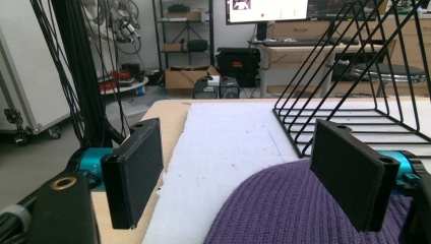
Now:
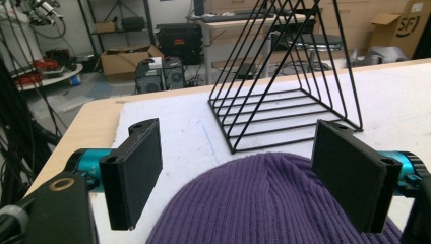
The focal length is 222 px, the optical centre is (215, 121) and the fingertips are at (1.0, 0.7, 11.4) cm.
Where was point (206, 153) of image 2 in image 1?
[272, 153]
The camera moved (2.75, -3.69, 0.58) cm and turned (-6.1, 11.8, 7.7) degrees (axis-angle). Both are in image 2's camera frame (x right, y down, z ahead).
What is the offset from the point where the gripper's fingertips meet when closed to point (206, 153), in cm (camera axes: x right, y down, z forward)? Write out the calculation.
In image 1: (272, 153)
Lens distortion: small
With the camera's turn undone = (272, 153) rotated by (6.1, -11.8, -7.7) degrees = (227, 124)
Parallax in y = 124 - 153 = -29 px
Pixels from centre = 124 - 121 = 3 px
Depth = (focal length × move down - pixels from centre × move ahead) / parallax = (222 × (-3.69) - 3 × 0.58) / (-29) = (-819.18 - 1.74) / (-29) = -820.92 / (-29) = 28.3 cm
Right of the camera = (x - centre x) × depth / focal length = (206 - 215) × 28.3 / 222 = -1.1 cm
Down from the camera = (y - centre y) × depth / focal length = (153 - 121) × 28.3 / 222 = 4.1 cm
Offset = (right, down, depth) - fingertips = (-1.1, 4.1, 28.3) - (1.0, 0.7, 11.4) = (-2.1, 3.4, 16.9) cm
Between the fingers? no
